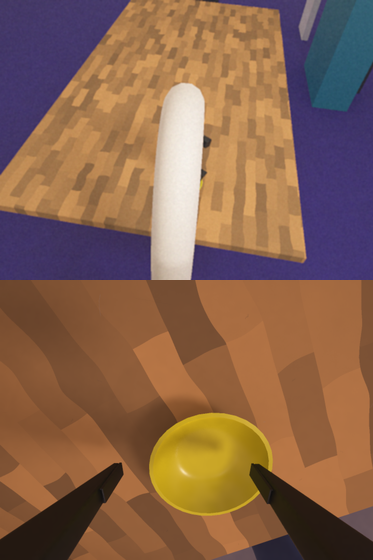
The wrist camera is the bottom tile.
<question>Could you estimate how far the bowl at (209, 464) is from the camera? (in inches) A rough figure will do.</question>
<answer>5 inches</answer>
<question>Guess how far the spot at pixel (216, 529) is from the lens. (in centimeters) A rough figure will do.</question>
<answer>17 centimeters</answer>
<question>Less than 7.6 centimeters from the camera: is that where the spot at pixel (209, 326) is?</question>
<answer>no</answer>
